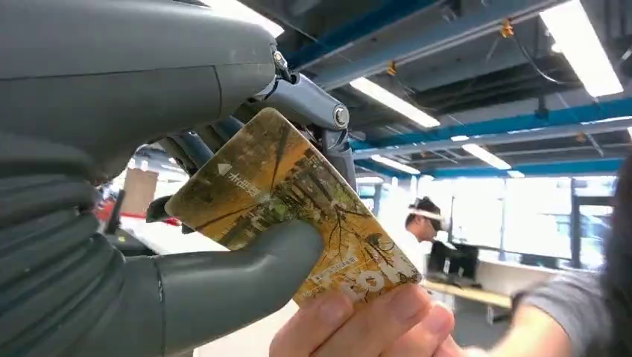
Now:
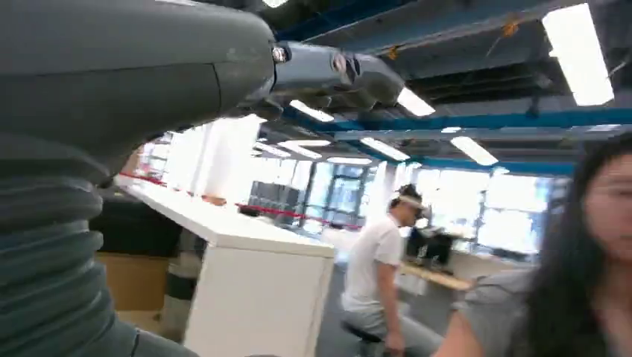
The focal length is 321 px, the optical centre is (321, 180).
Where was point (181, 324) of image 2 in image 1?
out of view
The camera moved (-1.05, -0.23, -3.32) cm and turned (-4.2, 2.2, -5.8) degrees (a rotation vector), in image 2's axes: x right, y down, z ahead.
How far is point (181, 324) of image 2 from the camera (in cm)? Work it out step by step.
Same point in image 1: out of view, so can't triangulate
Estimated depth ≈ 54.9 cm
